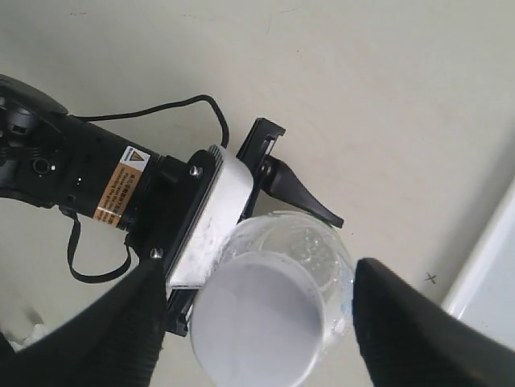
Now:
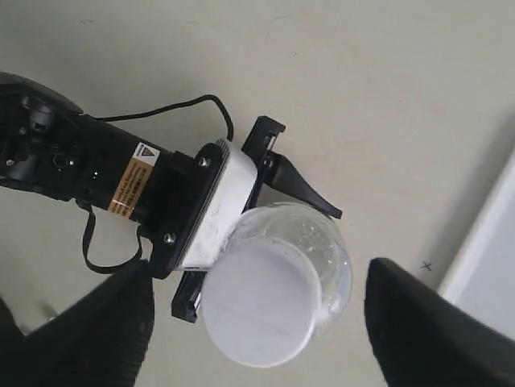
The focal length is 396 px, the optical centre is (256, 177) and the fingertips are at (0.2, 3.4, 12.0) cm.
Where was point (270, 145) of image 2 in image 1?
[269, 149]
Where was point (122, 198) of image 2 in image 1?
[108, 206]
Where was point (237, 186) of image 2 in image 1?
[231, 198]
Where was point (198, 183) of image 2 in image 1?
[189, 192]
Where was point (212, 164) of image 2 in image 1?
[204, 173]
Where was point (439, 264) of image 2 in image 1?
[444, 276]
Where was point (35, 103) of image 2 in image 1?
[13, 104]
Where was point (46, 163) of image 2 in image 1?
[25, 168]
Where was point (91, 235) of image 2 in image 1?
[76, 243]
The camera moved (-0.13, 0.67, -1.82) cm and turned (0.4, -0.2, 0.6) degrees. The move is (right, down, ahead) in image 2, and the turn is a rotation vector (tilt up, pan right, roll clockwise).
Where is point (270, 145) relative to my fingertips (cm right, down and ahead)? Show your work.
Match in image 1: (269, 149)
Lens distortion: small
Corrected for the turn = (269, 149) rotated by (-0.4, 0.2, -0.6) degrees = (270, 152)
Parallax in y = 152 - 145 = 7 px, too small to triangulate
Estimated depth ≈ 30.4 cm
Right of the camera = (x - centre x) * depth / focal length = (270 - 256) * 30.4 / 396 = 1.1 cm
Down from the camera = (y - centre y) * depth / focal length = (145 - 177) * 30.4 / 396 = -2.5 cm
From the fingertips = (right, down, depth) - fingertips = (1.1, -2.5, 30.4) - (0.2, 3.4, 12.0) = (0.9, -5.9, 18.4) cm
Between the fingers? no
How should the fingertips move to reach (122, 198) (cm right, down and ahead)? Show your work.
Match in image 1: (108, 206)
Lens distortion: small
Corrected for the turn = (108, 206) rotated by (-0.4, 0.2, -0.6) degrees = (110, 210)
Parallax in x = 110 - 122 = -12 px
Pixels from centre = 110 - 256 = -146 px
Depth = (focal length * move right - pixels from centre * move ahead) / parallax = (396 * (-0.13) - (-146) * (-1.82)) / (-12) = (-51.48 - 265.72) / (-12) = -317.2 / (-12) = 26.4 cm
Right of the camera = (x - centre x) * depth / focal length = (122 - 256) * 26.4 / 396 = -8.9 cm
Down from the camera = (y - centre y) * depth / focal length = (198 - 177) * 26.4 / 396 = 1.4 cm
From the fingertips = (right, down, depth) - fingertips = (-8.9, 1.4, 26.4) - (0.2, 3.4, 12.0) = (-9.1, -2.0, 14.4) cm
Between the fingers? no
